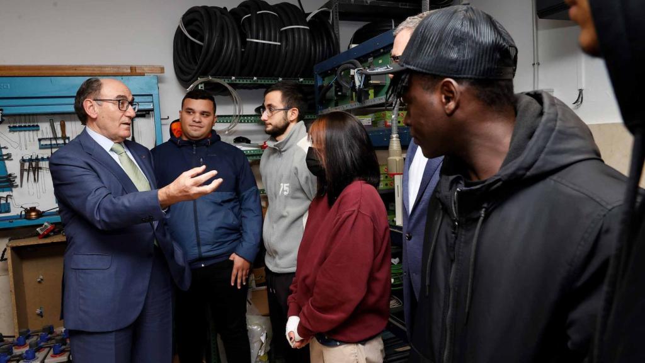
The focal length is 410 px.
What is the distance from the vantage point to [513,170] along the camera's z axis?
709 mm

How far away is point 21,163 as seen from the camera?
10.5 feet

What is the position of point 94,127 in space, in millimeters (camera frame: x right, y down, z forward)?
(-1117, -264, 2029)

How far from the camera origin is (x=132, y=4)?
11.9 ft

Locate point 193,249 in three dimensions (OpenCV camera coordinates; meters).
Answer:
(-0.82, 0.43, 2.61)

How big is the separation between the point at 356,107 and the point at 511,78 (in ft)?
6.48

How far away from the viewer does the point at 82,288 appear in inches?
72.0

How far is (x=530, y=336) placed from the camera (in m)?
0.68

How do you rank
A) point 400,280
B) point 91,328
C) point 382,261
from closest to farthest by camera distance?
point 382,261, point 91,328, point 400,280

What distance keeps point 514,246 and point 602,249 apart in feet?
0.45

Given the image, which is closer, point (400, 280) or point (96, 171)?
point (96, 171)

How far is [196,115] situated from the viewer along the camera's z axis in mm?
2771

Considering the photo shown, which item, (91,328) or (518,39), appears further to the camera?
(518,39)

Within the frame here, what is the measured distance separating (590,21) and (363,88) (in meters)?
2.23

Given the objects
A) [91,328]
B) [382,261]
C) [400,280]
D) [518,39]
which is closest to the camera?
[382,261]

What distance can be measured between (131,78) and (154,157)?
0.86 metres

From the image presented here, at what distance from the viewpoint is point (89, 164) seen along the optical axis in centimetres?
188

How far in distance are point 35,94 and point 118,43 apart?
839mm

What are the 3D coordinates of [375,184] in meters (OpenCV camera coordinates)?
(0.21, 0.01, 1.67)

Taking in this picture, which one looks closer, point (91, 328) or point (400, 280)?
point (91, 328)

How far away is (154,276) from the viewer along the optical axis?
2.04 meters

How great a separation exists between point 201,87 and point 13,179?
1615 millimetres

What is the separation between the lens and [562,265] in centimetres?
64
